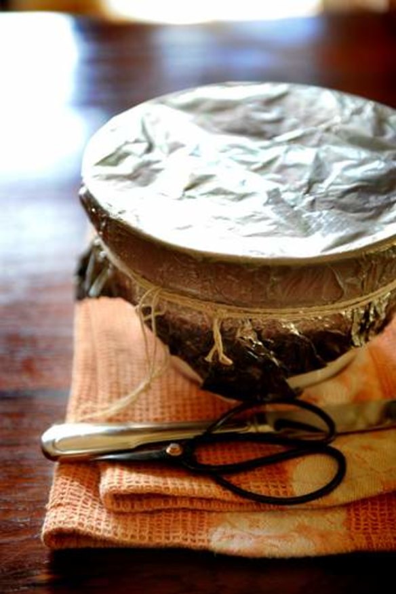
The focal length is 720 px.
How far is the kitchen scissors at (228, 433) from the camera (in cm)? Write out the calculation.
Opposite edges: (94, 460), (332, 446)
True size across the line of sight ≈ 14.9 cm
Apparent size = √((332 - 94)² + (460 - 446)²) = 238 px
Distance from the camera = focal length · true size / apparent size = 720 · 14.9 / 238 = 45.1 cm
